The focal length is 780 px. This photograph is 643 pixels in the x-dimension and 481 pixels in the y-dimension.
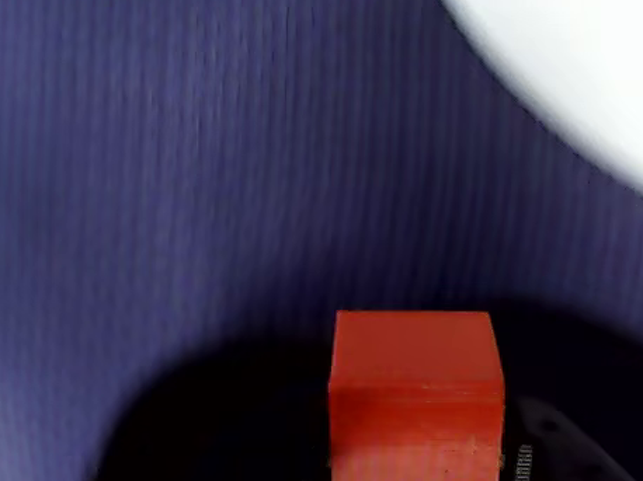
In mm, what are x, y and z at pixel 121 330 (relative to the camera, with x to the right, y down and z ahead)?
(-70, 31, 260)

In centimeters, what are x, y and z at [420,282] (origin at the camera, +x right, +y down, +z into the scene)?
(2.8, 1.2, 21.4)

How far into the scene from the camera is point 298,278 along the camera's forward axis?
0.23 m

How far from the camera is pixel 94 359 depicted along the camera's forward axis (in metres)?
0.27

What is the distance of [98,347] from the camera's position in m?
0.27

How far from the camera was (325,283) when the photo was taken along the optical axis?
227 mm

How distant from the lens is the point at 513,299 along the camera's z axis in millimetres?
205

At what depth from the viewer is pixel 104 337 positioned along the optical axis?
0.26m

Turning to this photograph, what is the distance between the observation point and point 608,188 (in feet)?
0.60

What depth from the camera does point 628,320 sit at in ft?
0.62

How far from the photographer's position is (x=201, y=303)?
24.5cm
